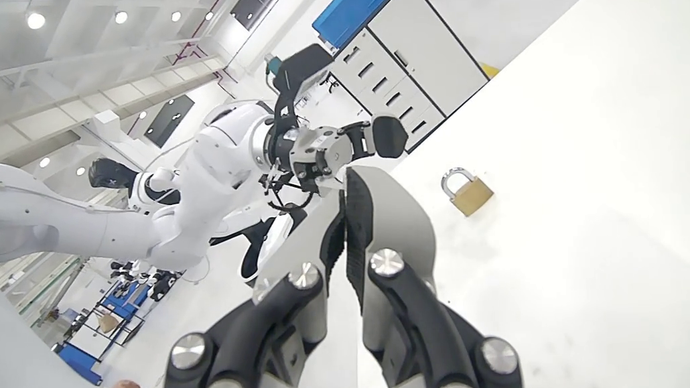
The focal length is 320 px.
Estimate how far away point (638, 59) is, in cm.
33.7
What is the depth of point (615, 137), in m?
0.302
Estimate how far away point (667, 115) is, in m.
0.271
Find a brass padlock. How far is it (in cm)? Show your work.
Location: (469, 200)
Edge pixels: (451, 201), (477, 177)
Span in the image = √((477 − 451)² + (201 − 177)²) = 35 px
Real span ≈ 4.1 cm
Distance from the camera = focal length × real span / span in the image = 320 × 4.1 / 35 = 37.5 cm
